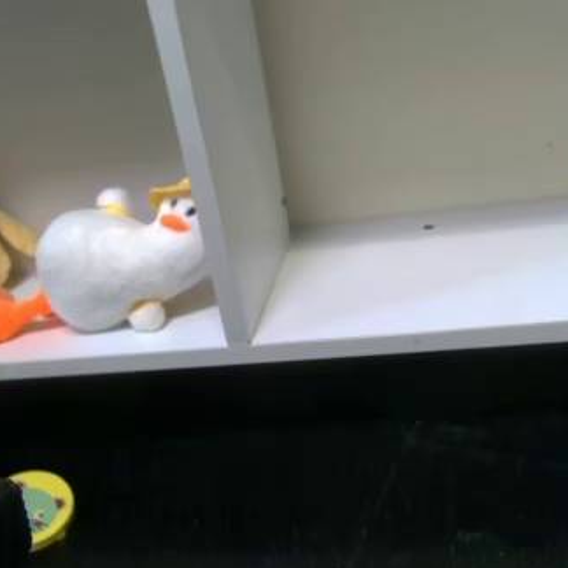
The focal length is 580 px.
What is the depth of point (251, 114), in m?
0.38
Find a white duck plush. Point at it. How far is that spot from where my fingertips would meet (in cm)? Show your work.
Where the fingertips would meet: at (302, 497), depth ≈ 9.9 cm
White duck plush: at (118, 263), depth ≈ 34.3 cm
Forward = object depth - fingertip depth = 34.3 - 9.9 = 24.4 cm
Right of the fingertips ≈ -10.9 cm
Down from the fingertips ≈ -6.5 cm
Distance = √(forward² + right² + down²) = √(24.4² + (-10.9)² + (-6.5)²) = 27.5 cm
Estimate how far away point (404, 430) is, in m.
0.38
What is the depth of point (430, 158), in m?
0.47
